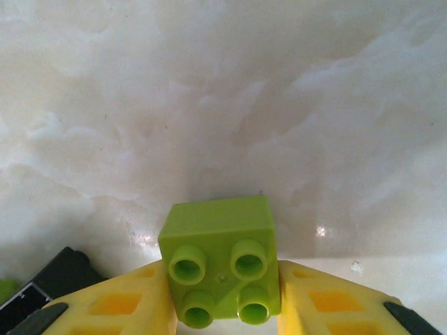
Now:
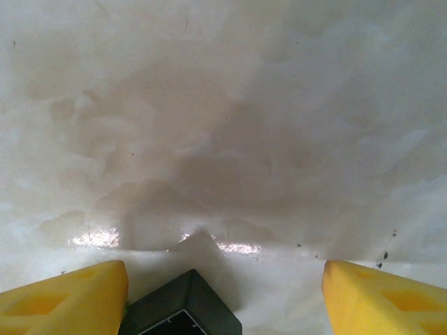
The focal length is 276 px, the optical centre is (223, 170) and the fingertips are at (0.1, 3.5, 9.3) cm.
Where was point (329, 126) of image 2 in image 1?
[165, 90]
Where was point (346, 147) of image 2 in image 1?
[187, 109]
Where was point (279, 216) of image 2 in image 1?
[142, 188]
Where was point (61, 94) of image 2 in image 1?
out of view
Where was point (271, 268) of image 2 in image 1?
[149, 247]
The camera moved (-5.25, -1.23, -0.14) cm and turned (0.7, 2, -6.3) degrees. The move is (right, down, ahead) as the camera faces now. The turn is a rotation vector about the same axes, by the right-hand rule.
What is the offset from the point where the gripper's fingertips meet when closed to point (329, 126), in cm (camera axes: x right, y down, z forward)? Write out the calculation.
Match in image 1: (165, 90)
Lens distortion: small
Without the rotation = (165, 90) rotated by (-0.7, -2, 6.3) degrees = (164, 87)
Parallax in x = 164 − 329 = -165 px
Pixels from centre = 164 − 223 = -59 px
Depth = (focal length × move right − pixels from centre × move ahead) / parallax = (276 × (-5.25) − (-59) × (-0.14)) / (-165) = (-1449 − 8.26) / (-165) = -1457.26 / (-165) = 8.8 cm
Right of the camera = (x − centre x) × depth / focal length = (329 − 223) × 8.8 / 276 = 3.4 cm
Down from the camera = (y − centre y) × depth / focal length = (126 − 170) × 8.8 / 276 = -1.4 cm
Offset = (right, down, depth) − fingertips = (3.4, -1.4, 8.8) − (0.1, 3.5, 9.3) = (3.3, -4.9, -0.5) cm
Would the fingertips close on that exact spot? no
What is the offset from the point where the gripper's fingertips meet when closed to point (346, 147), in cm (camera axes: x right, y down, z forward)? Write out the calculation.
Match in image 1: (187, 109)
Lens distortion: small
Without the rotation = (187, 109) rotated by (-0.7, -2, 6.3) degrees = (184, 108)
Parallax in x = 184 − 346 = -162 px
Pixels from centre = 184 − 223 = -39 px
Depth = (focal length × move right − pixels from centre × move ahead) / parallax = (276 × (-5.25) − (-39) × (-0.14)) / (-162) = (-1449 − 5.46) / (-162) = -1454.46 / (-162) = 9.0 cm
Right of the camera = (x − centre x) × depth / focal length = (346 − 223) × 9.0 / 276 = 4.0 cm
Down from the camera = (y − centre y) × depth / focal length = (147 − 170) × 9.0 / 276 = -0.8 cm
Offset = (right, down, depth) − fingertips = (4.0, -0.8, 9.0) − (0.1, 3.5, 9.3) = (3.9, -4.3, -0.3) cm
Would the fingertips close on that exact spot? no
